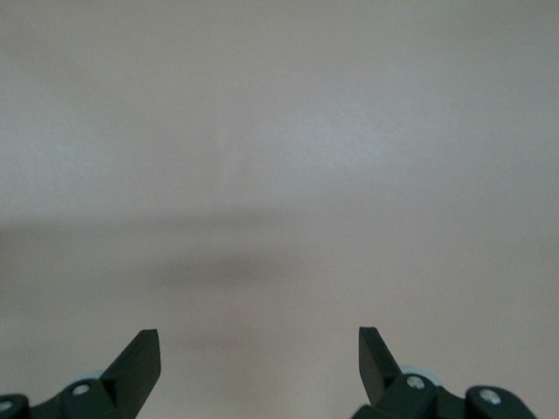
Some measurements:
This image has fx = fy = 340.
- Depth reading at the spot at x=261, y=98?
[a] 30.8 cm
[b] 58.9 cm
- [b] 58.9 cm
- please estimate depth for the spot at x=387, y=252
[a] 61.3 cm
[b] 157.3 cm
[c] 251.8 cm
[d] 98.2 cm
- [a] 61.3 cm
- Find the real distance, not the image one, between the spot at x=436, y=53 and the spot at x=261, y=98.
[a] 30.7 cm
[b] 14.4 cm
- [a] 30.7 cm
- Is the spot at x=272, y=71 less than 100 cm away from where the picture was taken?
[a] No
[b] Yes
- [b] Yes
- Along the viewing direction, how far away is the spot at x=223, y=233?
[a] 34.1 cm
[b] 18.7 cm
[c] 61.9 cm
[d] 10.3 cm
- [c] 61.9 cm
